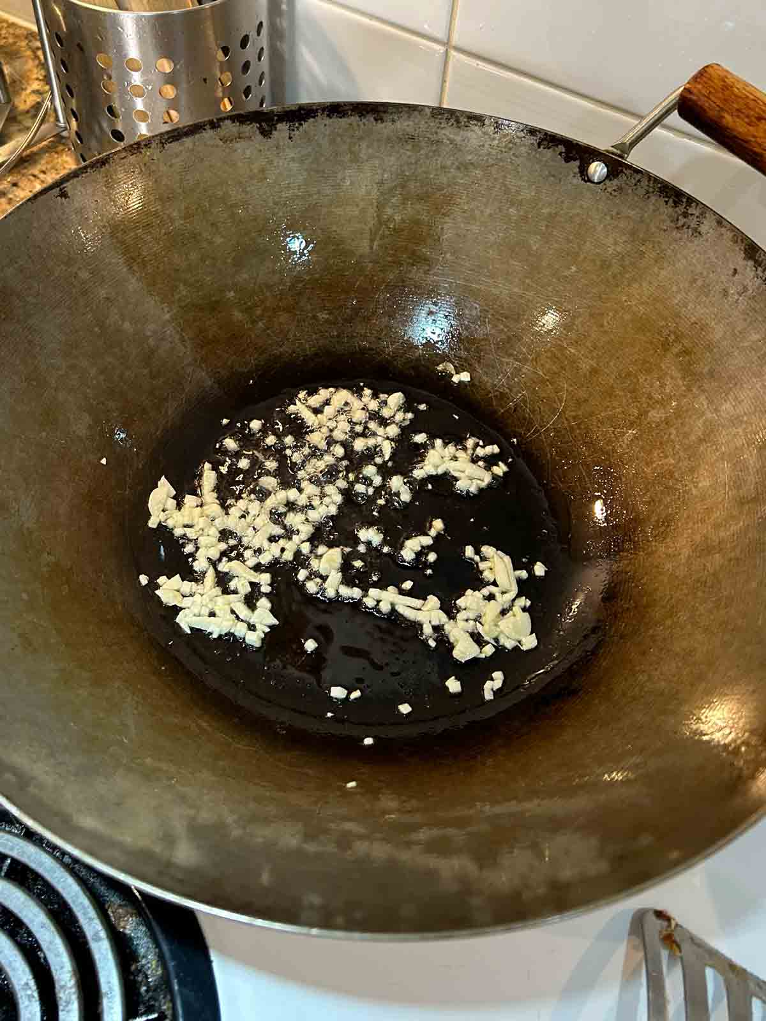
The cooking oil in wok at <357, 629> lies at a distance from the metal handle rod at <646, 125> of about 26 centimetres.
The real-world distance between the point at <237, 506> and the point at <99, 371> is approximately 9 centimetres.
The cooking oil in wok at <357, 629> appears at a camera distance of 51 centimetres.
